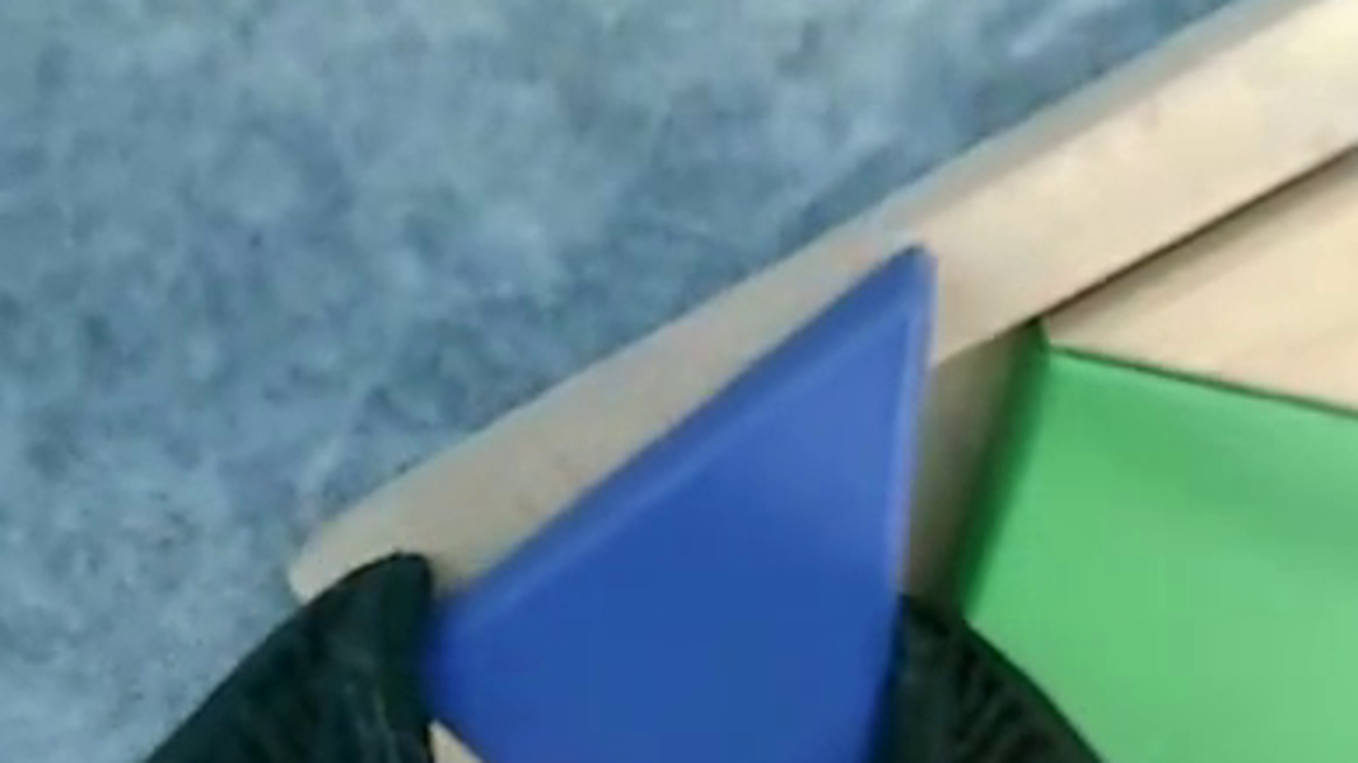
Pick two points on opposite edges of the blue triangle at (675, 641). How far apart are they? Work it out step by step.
True size ≈ 3.1 cm
Edge pixels: (443, 610), (887, 671)
Size in pixels = sqrt((887 - 443)^2 + (671 - 610)^2) = 448 px
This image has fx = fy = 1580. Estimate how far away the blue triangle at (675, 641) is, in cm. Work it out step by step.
Depth = focal length * true size / size in pixels = 1580 * 3.1 / 448 = 10.9 cm
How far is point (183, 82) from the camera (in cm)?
11.2
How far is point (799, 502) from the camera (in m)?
0.10
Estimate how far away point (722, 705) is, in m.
0.11
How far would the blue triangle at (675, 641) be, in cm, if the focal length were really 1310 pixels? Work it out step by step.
Depth = focal length * true size / size in pixels = 1310 * 3.1 / 448 = 9.1 cm
